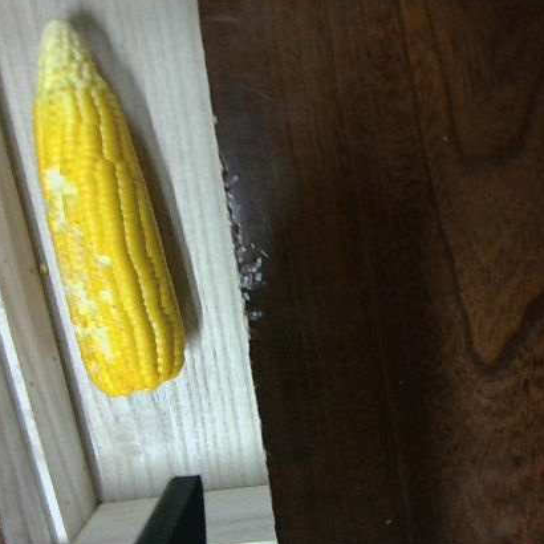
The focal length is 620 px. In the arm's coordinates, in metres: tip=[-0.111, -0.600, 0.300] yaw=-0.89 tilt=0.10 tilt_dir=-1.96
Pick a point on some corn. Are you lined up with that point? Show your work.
Corn: pixel (106, 243)
Spot straight below the gripper: (359, 360)
Gap right in the image ≈ -0.114 m
Gap up in the image ≈ 0.043 m
Image right, in the arm's axes = (cos(yaw), sin(yaw)) = (cos(-0.89), sin(-0.89)) = (0.629, -0.777)
Image up, in the arm's axes = (-sin(yaw), cos(yaw)) = (0.777, 0.629)
Move = gap right · image right + gap up · image up = -0.114 · (0.629, -0.777) + 0.043 · (0.777, 0.629) = (-0.038, 0.116) m
Target = tip + move = (-0.111, -0.600) + (-0.038, 0.116) = (-0.149, -0.484) m
Length of the move = √((-0.038)² + 0.116²) = 0.122 m
Lined up (within 0.02 m)? 0.122 ≥ 0.02, so no
